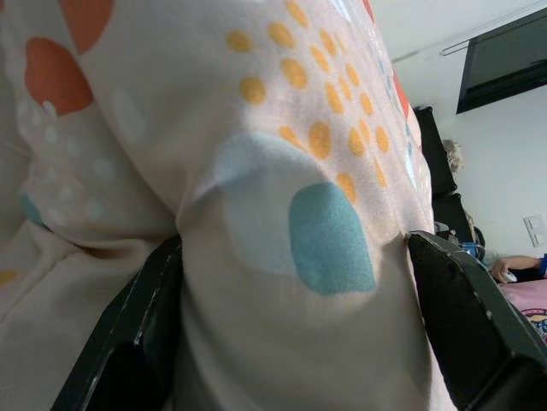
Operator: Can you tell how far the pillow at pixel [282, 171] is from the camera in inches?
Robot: 2.9
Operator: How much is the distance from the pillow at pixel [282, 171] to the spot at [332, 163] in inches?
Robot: 0.7
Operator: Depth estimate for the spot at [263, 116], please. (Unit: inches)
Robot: 3.0
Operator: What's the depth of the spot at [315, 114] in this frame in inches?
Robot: 3.3
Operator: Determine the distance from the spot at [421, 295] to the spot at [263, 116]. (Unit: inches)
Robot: 2.5
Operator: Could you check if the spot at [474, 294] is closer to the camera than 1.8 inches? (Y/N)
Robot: N
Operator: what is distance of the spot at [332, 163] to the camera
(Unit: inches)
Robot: 3.4
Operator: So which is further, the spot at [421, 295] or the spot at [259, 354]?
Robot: spot at [421, 295]
